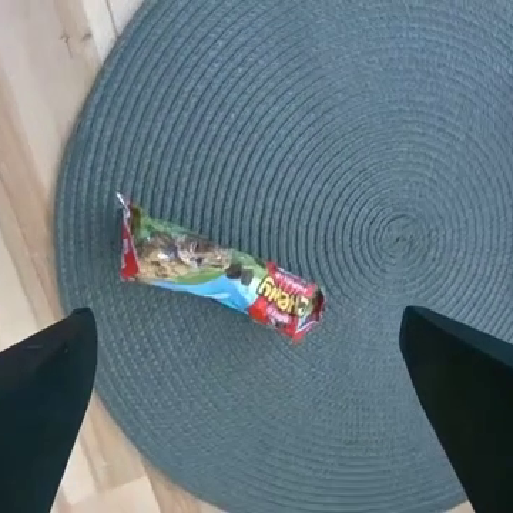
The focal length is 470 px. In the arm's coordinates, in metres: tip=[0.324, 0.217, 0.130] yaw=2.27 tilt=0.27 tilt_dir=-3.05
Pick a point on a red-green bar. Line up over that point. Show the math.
Red-green bar: at (218, 268)
Going straight down, the gripper lands at: (204, 263)
Error right in the image ≈ 0.007 m
Error up in the image ≈ -0.003 m
Image right, in the arm's axes = (cos(yaw), sin(yaw)) = (cos(2.27), sin(2.27)) = (-0.644, 0.765)
Image up, in the arm's axes = (-sin(yaw), cos(yaw)) = (-0.765, -0.644)
Move = error right × image right + error up × image up = 0.007 × (-0.644, 0.765) + (-0.003) × (-0.765, -0.644) = (-0.002, 0.007) m
Goal = tip + move = (0.324, 0.217) + (-0.002, 0.007) = (0.322, 0.224) m
Length of the move = √((-0.002)² + 0.007²) = 0.007 m
Lined up already (within 0.02 m)? 0.007 < 0.02, so yes
